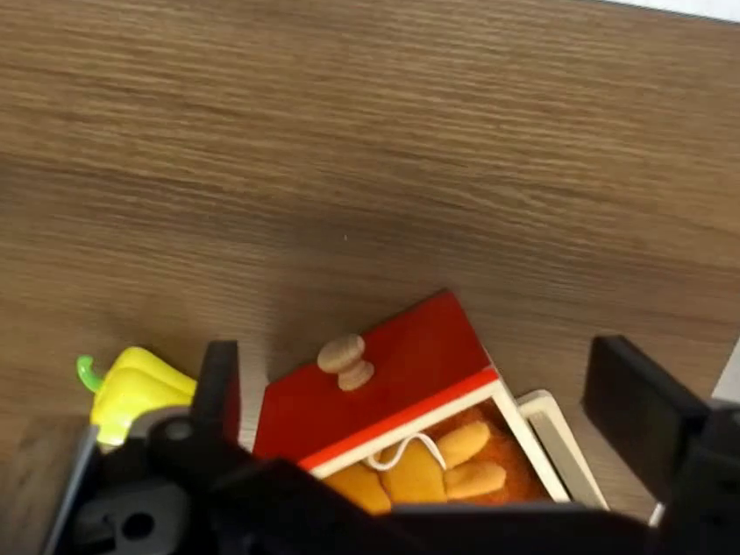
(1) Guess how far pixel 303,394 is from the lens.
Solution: 12 in
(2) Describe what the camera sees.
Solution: A brown wood-grain surface fills most of the view, with dark gripper parts along the bottom. Between the gripper fingers is a red-fronted drawer with a round wooden knob, holding a soft orange-tan item with a white cord. A toy pepper lies to the left, and bits of white show at the edges of the surface.
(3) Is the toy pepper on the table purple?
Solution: No, the toy pepper is yellow with a green stem.
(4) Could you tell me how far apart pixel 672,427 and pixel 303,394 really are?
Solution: 8 in
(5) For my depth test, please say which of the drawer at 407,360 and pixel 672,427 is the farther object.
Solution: the drawer at 407,360
